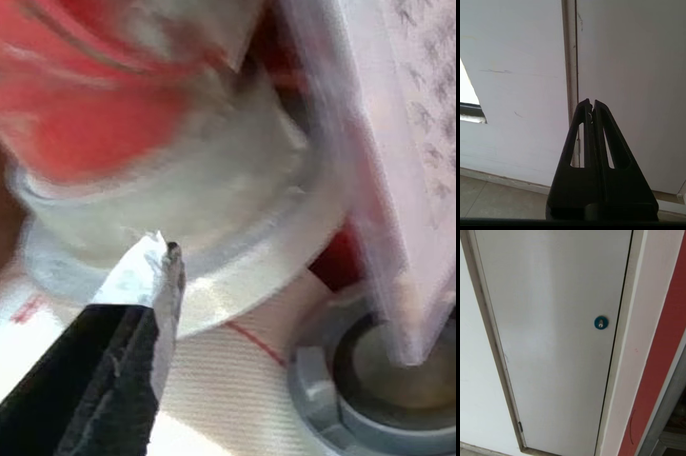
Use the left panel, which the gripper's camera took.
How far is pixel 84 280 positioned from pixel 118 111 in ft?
0.183

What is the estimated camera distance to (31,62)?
155mm

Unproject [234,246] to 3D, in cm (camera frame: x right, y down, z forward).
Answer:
(0.3, 0.5, 19.2)

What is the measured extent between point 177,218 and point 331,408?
9.9cm

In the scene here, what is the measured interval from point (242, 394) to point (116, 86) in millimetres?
134

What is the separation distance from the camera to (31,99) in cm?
17.1

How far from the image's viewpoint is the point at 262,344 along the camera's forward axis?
27.1cm

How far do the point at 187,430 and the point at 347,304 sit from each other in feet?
0.265

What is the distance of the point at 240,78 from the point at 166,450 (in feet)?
0.476

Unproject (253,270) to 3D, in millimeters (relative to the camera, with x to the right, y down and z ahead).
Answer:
(8, 12, 192)

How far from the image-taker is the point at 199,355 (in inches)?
10.17

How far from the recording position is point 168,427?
25.1cm

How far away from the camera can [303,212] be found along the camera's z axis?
193 millimetres

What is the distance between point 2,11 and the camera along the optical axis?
5.62 inches

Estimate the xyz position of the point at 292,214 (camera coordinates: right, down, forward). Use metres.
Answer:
(0.018, -0.004, 0.192)

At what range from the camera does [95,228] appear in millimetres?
198

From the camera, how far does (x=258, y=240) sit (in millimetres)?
190

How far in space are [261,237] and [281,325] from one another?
0.095m
